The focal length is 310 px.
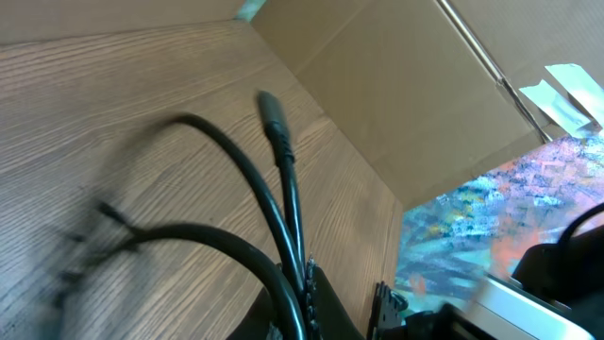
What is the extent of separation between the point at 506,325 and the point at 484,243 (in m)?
1.06

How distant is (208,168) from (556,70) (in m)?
0.85

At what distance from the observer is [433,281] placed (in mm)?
1194

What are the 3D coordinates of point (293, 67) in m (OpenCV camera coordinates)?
(-0.031, -0.324, 0.968)

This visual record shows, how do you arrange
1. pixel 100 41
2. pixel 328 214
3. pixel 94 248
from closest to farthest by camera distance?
pixel 94 248, pixel 100 41, pixel 328 214

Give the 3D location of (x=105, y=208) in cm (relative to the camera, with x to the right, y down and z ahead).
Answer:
(-25.5, 4.9, 39.2)

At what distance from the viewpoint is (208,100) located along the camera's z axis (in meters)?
0.63

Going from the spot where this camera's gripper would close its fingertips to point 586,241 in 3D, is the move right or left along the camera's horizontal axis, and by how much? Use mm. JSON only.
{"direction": "right", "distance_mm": 181}

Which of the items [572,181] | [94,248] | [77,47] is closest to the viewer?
[94,248]

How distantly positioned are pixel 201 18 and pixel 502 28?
73.6 cm

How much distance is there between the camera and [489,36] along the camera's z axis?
75.7cm

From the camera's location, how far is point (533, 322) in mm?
130

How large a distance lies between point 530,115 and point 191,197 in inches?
34.08

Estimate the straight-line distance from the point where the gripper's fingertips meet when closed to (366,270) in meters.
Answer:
0.67

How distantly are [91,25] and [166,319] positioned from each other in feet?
1.55

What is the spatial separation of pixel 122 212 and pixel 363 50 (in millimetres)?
739

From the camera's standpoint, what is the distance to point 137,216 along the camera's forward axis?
1.359 ft

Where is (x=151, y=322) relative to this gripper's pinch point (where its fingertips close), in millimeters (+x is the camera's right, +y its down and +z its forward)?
(-180, 148, 268)

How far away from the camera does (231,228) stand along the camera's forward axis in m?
0.51

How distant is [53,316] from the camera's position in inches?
12.07

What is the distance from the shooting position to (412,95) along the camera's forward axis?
88.1cm

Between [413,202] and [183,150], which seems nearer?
[183,150]

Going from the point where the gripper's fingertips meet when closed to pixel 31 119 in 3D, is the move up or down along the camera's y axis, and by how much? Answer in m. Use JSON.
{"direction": "up", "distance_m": 0.098}

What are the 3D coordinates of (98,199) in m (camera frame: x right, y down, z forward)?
(-0.262, 0.038, 0.391)

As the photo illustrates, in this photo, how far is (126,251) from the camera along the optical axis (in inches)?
15.13

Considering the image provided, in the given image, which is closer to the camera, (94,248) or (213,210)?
(94,248)

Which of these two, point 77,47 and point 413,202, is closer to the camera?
point 77,47
